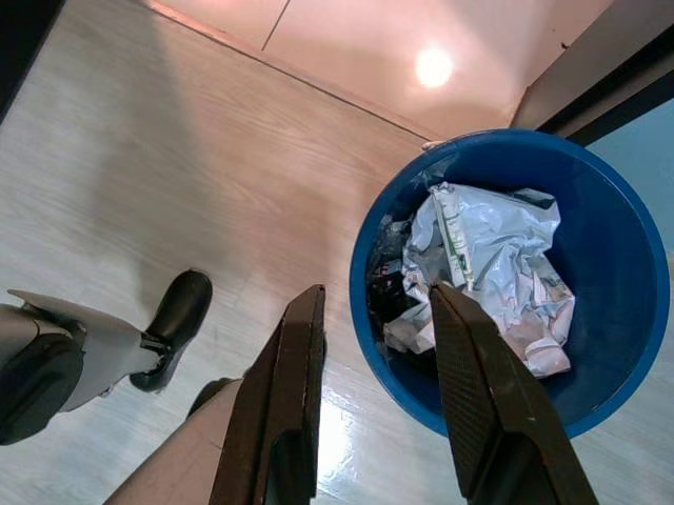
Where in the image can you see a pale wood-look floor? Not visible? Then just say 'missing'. column 158, row 180
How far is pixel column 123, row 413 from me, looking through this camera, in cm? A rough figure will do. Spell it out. sixty-six centimetres
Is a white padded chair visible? no
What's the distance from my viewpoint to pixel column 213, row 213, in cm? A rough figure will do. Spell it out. sixty-eight centimetres
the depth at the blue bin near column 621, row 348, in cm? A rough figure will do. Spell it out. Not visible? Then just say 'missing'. forty centimetres
